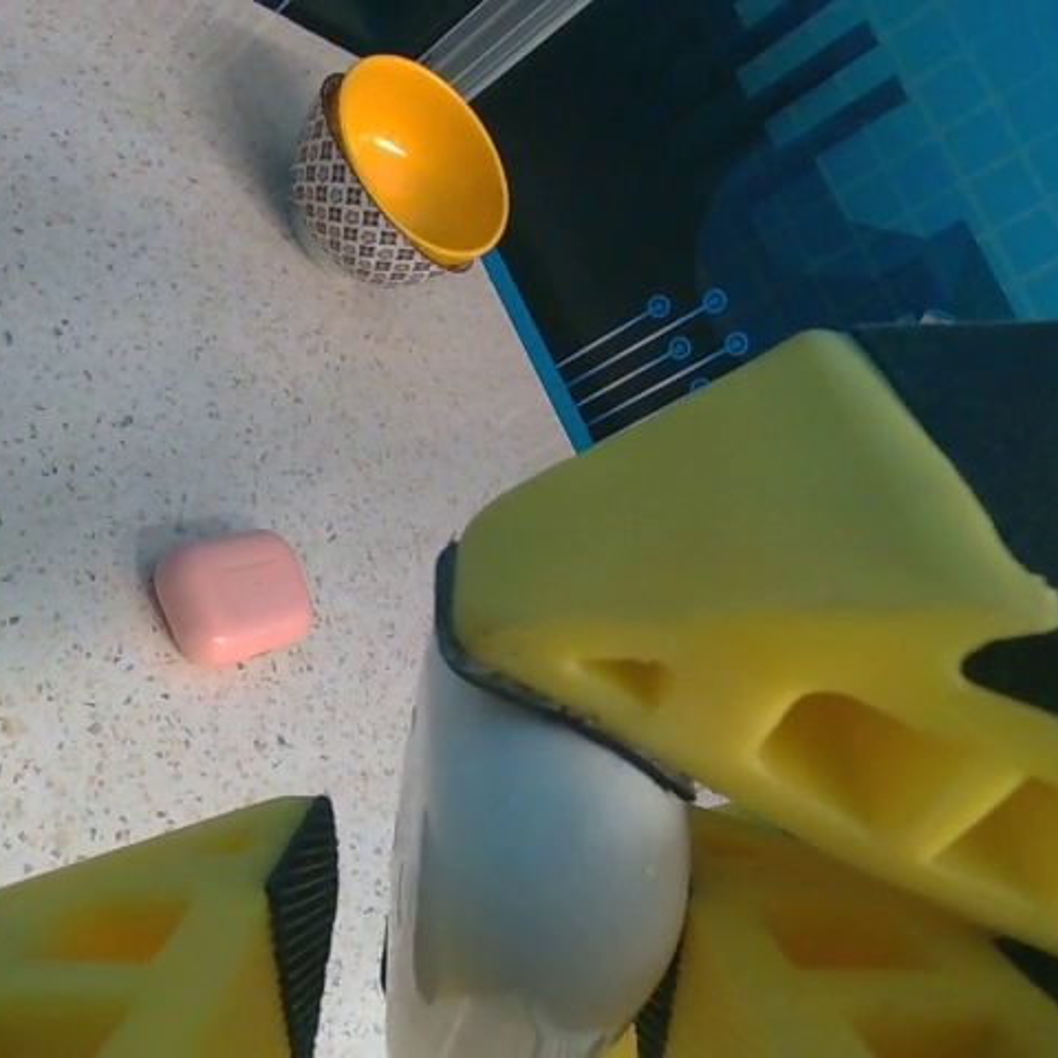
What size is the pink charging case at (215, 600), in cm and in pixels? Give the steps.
Physical size ≈ 5.3 cm
Opposite edges: (163, 619), (301, 571)
Apparent size = √((301 − 163)² + (619 − 571)²) = 146 px
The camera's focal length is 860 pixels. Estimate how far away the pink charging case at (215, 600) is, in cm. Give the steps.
Distance = focal length × physical size / apparent size = 860 × 5.3 / 146 = 31.2 cm
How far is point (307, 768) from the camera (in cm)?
31.1
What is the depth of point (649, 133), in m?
0.653
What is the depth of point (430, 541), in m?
0.438
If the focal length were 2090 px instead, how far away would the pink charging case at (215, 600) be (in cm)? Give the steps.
Distance = focal length × physical size / apparent size = 2090 × 5.3 / 146 = 75.9 cm
